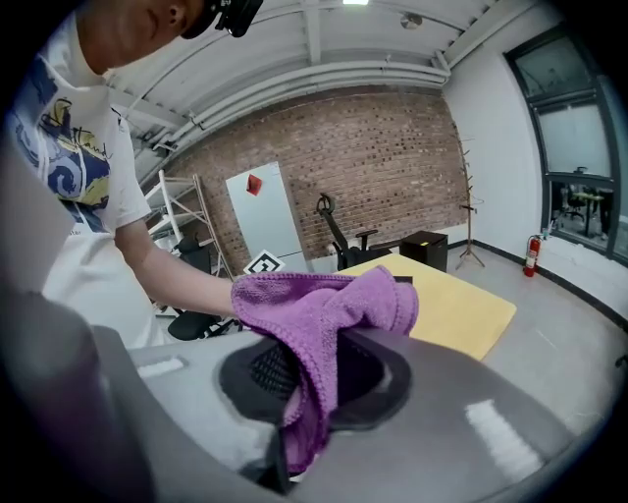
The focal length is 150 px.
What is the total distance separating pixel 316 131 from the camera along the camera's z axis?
1.50 m

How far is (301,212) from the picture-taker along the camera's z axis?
1819 mm

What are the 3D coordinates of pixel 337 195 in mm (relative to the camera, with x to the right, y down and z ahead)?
(241, -666, 1741)

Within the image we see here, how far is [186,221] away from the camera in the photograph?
1.78 metres

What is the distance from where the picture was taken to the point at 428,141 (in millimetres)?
1443

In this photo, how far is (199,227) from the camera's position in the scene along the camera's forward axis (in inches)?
72.97

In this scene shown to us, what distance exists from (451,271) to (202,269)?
271.0cm

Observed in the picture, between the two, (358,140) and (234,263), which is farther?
(234,263)

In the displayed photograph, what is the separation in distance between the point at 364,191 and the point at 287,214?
3.428 ft

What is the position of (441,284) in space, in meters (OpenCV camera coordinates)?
(0.433, 0.121, 0.427)

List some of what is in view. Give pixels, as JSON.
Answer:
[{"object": "cloth", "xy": [324, 305]}]

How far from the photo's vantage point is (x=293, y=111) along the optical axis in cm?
142.1

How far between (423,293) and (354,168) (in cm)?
165.1

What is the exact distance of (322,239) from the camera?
1.92m

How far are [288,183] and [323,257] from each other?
3.393 feet

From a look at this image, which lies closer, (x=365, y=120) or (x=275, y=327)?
(x=275, y=327)

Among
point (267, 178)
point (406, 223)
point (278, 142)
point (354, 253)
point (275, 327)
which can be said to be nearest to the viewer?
point (275, 327)

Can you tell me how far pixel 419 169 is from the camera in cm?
157.7
